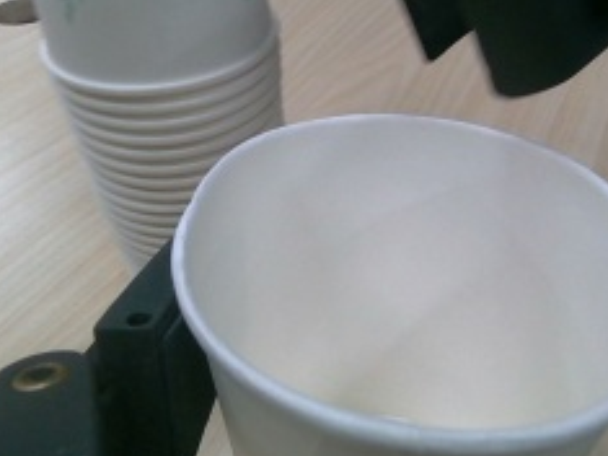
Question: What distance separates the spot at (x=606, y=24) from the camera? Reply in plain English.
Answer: Looking through the camera, the spot at (x=606, y=24) is about 9.1 cm away.

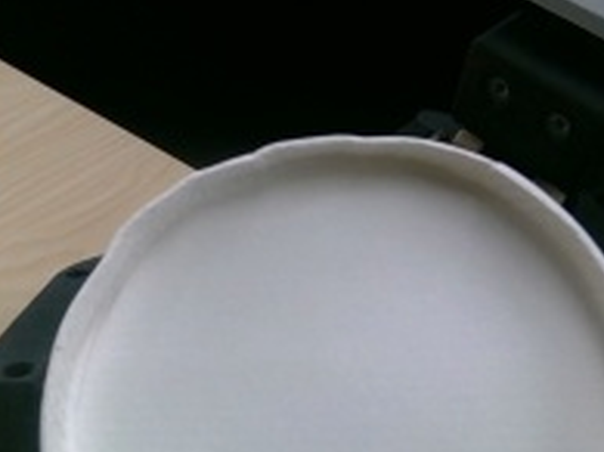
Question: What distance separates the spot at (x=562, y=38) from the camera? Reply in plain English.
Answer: Looking through the camera, the spot at (x=562, y=38) is about 17.1 cm away.

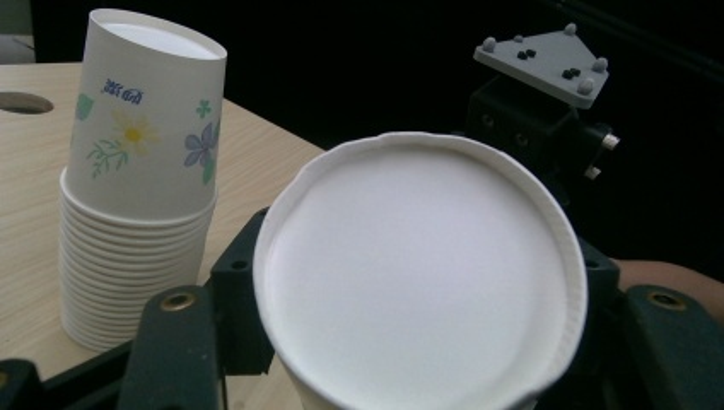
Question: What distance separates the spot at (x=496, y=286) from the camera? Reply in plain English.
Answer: Looking through the camera, the spot at (x=496, y=286) is about 7.1 cm away.

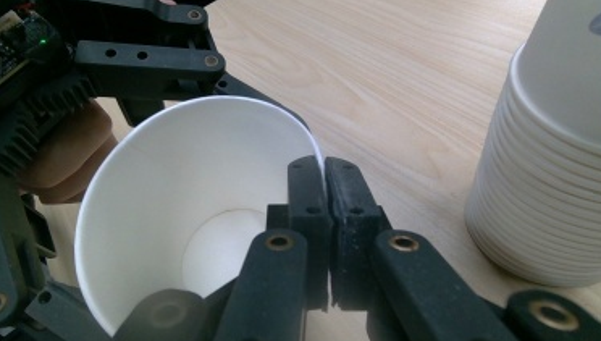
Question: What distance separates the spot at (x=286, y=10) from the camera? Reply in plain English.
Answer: Looking through the camera, the spot at (x=286, y=10) is about 39.1 cm away.

